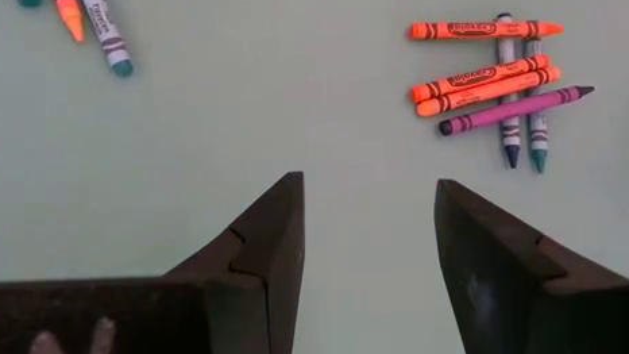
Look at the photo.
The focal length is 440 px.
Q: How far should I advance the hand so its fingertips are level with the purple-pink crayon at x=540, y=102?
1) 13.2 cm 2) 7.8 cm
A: 1)
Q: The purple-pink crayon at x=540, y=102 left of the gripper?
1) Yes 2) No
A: 2)
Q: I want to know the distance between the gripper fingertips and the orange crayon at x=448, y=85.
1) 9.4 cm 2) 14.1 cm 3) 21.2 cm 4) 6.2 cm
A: 2)
